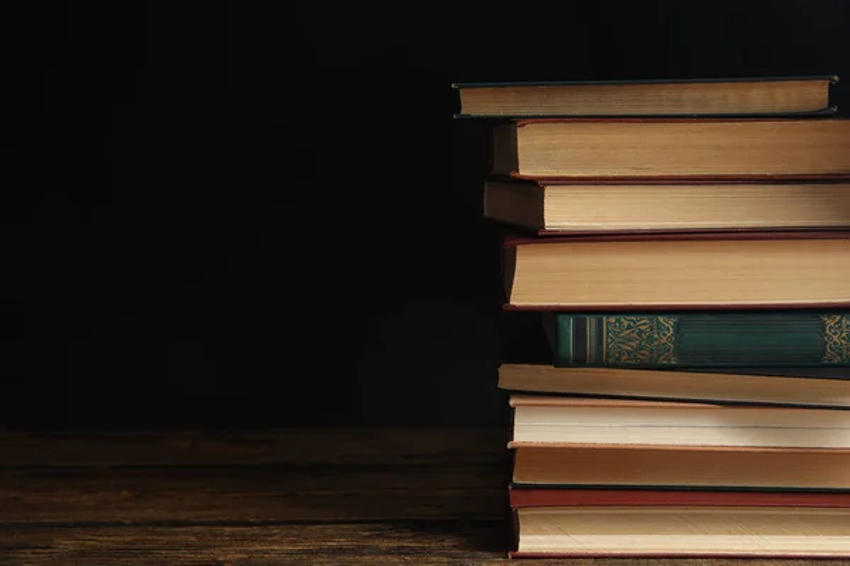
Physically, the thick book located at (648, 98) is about 20 cm in length.
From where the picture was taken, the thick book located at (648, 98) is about 98 cm away.
